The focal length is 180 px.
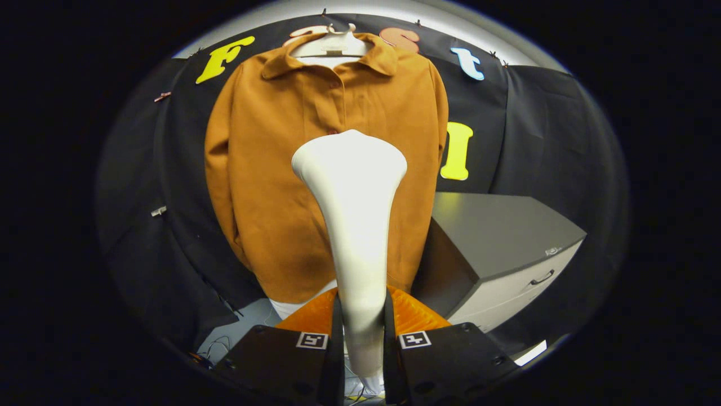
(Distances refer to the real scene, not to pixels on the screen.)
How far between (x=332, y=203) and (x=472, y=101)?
3.144ft

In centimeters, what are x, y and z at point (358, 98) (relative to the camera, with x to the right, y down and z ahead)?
(-1.0, -20.0, 23.6)

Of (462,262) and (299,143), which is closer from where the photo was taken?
(462,262)

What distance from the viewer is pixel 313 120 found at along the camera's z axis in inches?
9.42

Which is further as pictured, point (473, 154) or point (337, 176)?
point (473, 154)

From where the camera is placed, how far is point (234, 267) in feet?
2.48

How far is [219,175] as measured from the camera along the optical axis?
0.23m

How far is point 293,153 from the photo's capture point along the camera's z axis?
10.01 inches

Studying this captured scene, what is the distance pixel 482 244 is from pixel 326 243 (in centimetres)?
26.4

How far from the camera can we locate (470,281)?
188 mm

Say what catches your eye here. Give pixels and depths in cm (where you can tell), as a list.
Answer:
- floor (236, 338)
- pale hanger (329, 45)
- grey cabinet (506, 248): 21.6 cm
- white garment steamer (355, 225): 10.8 cm
- brown button-up shirt (271, 169): 25.4 cm

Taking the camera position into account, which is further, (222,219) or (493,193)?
(493,193)

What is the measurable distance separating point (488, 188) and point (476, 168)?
0.612 feet

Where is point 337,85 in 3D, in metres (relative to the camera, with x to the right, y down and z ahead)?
(-0.042, -0.216, 0.214)

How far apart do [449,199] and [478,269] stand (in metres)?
0.25

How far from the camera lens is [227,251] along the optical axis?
0.71 metres

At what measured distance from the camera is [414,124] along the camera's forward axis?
0.859ft

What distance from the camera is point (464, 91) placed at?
1.951ft
